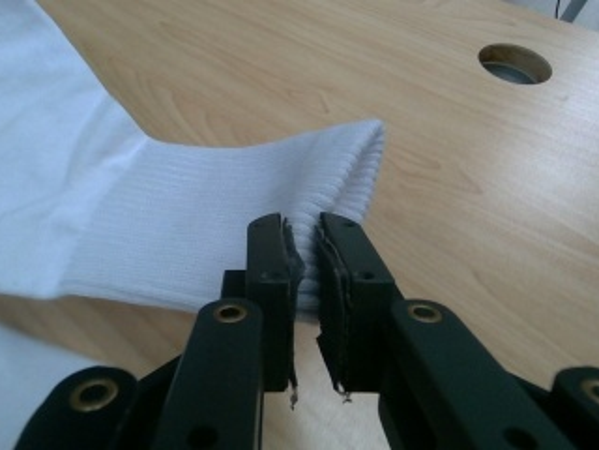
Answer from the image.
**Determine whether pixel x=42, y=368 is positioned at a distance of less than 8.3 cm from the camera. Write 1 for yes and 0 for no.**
0

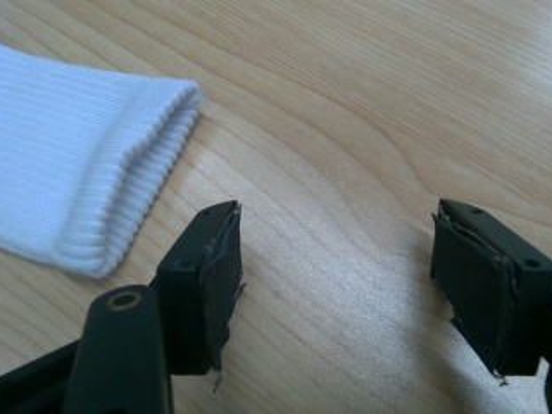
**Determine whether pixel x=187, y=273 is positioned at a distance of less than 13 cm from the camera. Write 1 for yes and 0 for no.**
1

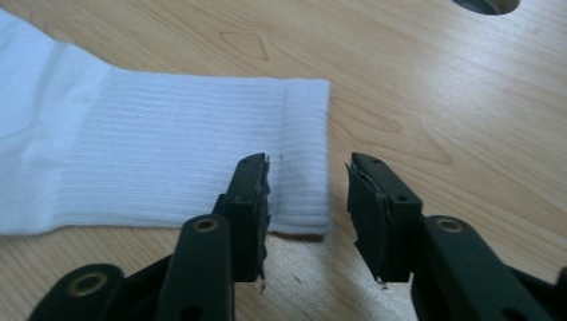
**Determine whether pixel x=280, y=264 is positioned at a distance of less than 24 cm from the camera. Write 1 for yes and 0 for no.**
1

